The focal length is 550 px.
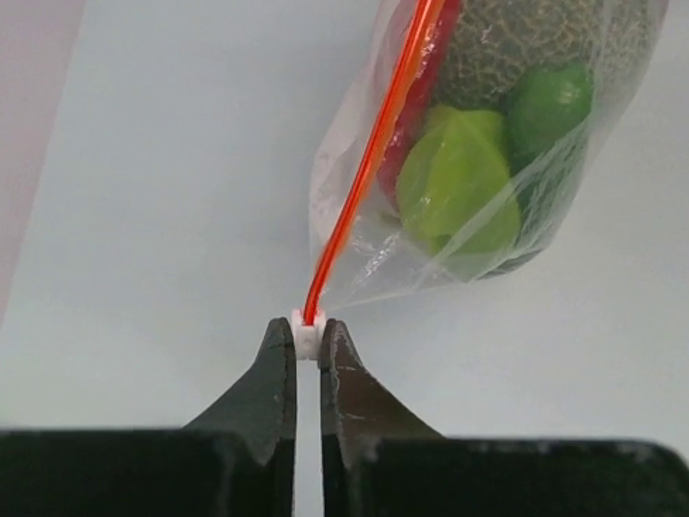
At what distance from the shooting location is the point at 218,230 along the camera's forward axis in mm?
421

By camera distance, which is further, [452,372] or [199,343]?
[199,343]

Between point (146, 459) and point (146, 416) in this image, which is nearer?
point (146, 459)

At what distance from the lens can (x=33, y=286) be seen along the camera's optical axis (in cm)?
45.4

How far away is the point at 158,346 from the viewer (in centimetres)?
42.0

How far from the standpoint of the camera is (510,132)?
226 millimetres

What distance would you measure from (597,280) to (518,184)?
161mm

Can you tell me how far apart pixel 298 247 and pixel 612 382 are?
0.741ft

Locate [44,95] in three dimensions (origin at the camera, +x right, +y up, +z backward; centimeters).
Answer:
(-25.9, 14.1, -46.4)

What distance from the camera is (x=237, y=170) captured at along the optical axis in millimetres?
424

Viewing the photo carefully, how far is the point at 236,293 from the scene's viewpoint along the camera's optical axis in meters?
0.41

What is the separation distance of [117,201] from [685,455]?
439 millimetres

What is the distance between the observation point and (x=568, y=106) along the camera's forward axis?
218 mm

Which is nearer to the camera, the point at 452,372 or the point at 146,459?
the point at 146,459

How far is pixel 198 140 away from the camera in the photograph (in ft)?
1.43

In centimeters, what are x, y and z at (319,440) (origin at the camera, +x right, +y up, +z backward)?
(-0.3, -2.4, -7.3)

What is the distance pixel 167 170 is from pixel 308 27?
157mm
